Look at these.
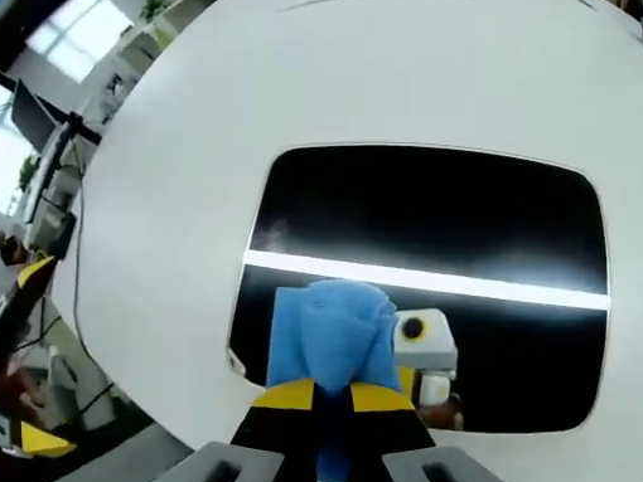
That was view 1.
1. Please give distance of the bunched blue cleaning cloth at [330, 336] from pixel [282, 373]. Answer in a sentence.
The distance is about 3.1 cm.
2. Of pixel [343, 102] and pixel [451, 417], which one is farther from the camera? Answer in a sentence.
Pixel [343, 102] is the farther one.
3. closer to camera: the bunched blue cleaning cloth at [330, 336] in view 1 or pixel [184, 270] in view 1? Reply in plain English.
The bunched blue cleaning cloth at [330, 336] in view 1, I think.
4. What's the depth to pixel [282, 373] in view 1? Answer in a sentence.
It's 10.6 cm away.
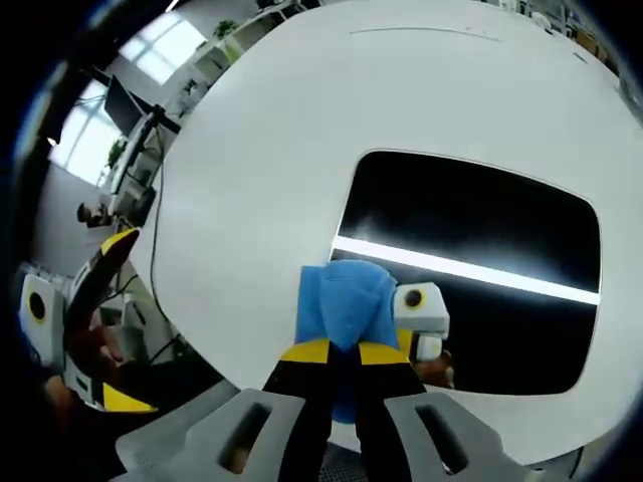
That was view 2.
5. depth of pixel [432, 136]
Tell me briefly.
Roughly 14.9 cm.
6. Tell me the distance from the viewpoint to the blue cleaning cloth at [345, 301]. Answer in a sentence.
The camera is 10.1 cm from the blue cleaning cloth at [345, 301].
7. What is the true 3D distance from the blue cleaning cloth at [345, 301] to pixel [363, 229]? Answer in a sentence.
My estimate is 6.2 cm.
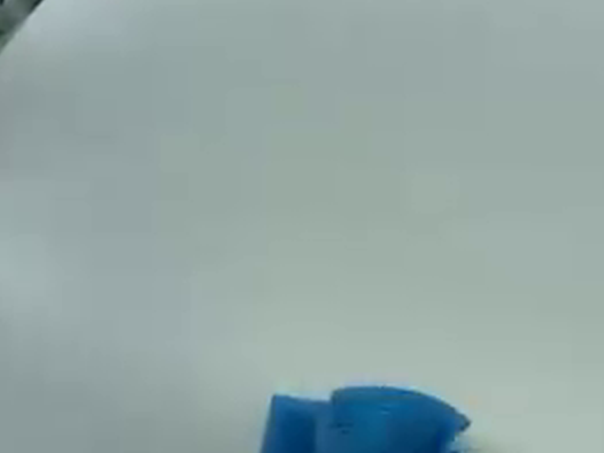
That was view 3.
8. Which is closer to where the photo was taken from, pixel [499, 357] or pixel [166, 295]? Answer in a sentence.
The nearer one is pixel [499, 357].
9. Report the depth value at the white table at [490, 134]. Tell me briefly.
Roughly 17.0 cm from the viewpoint.
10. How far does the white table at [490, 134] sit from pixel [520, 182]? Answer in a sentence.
I get 2.4 cm.
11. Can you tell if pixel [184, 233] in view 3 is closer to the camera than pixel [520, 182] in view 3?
nope
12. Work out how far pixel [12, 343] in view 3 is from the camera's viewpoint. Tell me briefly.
22.5 cm, roughly.
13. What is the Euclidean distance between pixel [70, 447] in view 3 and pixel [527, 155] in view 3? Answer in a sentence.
I'd say 21.7 cm.
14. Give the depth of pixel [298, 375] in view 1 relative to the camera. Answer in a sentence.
It's 10.1 cm away.
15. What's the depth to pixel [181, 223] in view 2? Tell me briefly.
Maybe 25.5 cm.
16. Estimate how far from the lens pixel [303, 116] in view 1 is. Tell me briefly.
Depth: 19.9 cm.
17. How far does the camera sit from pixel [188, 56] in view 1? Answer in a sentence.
It's about 39.0 cm away.
